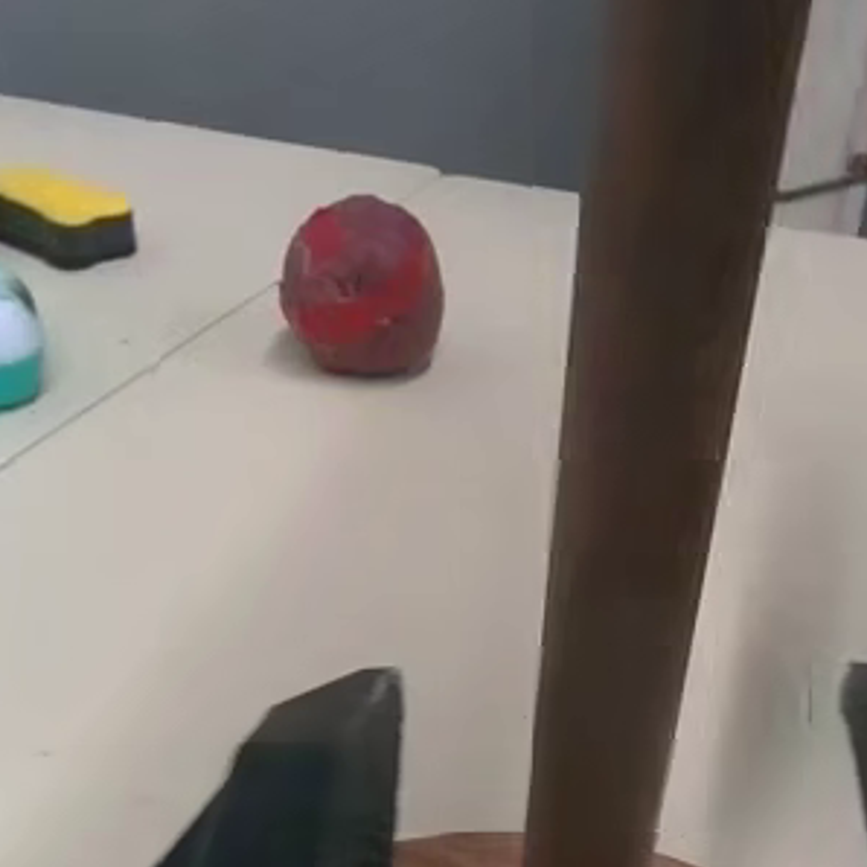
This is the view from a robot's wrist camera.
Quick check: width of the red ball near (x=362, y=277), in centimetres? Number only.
5.3
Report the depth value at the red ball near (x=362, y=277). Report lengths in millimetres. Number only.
370
